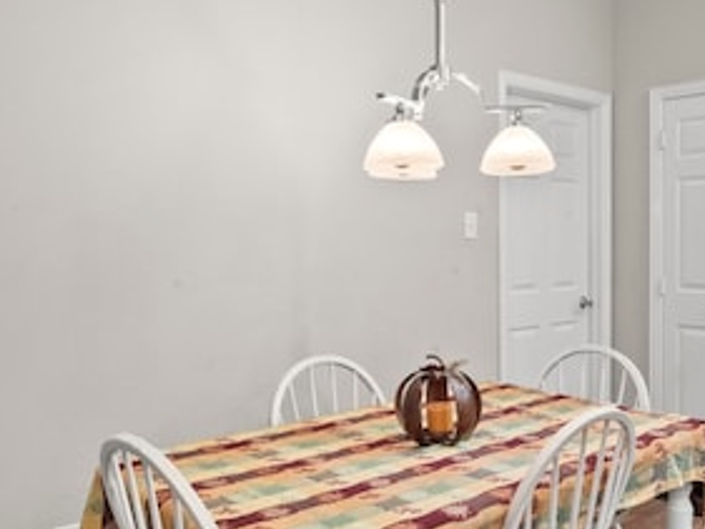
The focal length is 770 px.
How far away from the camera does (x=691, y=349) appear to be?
3.79 m

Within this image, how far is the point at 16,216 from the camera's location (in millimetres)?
2298

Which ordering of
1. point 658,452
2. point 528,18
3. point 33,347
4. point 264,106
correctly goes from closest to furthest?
point 658,452 < point 33,347 < point 264,106 < point 528,18

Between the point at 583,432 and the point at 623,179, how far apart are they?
9.20ft

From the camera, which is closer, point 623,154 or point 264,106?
point 264,106

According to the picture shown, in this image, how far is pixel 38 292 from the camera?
2345 millimetres

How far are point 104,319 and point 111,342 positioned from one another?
7cm

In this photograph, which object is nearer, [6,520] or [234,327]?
[6,520]

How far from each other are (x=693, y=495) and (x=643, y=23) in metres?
2.68

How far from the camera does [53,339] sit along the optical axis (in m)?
2.37

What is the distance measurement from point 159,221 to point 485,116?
166 centimetres

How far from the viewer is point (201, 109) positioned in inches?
104

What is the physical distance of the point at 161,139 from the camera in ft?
8.37

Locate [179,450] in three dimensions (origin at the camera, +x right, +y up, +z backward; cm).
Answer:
(-42, -46, -200)

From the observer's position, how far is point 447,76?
2011mm

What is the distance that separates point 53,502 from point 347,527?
49.5 inches

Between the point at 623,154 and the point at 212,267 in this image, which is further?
the point at 623,154

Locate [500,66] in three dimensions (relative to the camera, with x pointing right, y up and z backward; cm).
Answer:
(71, 94, -353)

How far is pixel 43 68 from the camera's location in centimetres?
233

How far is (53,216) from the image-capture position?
2364 millimetres

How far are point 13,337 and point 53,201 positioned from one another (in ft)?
1.32

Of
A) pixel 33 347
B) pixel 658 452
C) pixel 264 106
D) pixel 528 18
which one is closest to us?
pixel 658 452

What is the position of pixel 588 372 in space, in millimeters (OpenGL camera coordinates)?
(1298, -587, -4101)
